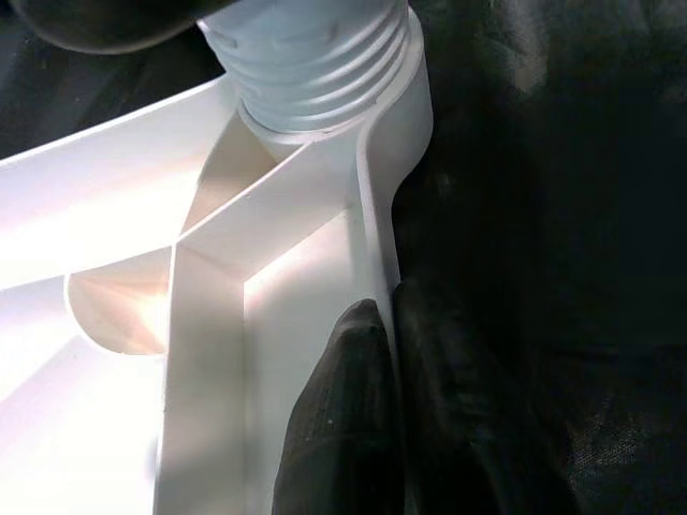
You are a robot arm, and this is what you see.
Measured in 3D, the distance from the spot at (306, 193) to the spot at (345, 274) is 2.6cm.
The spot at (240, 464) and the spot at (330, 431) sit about 7.6cm from each other.
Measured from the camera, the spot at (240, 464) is 12.2cm away.
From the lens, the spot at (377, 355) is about 7.0cm away.
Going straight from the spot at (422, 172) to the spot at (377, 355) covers 7.2cm.
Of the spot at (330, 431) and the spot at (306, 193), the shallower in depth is the spot at (330, 431).
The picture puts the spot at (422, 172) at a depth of 12.8cm.
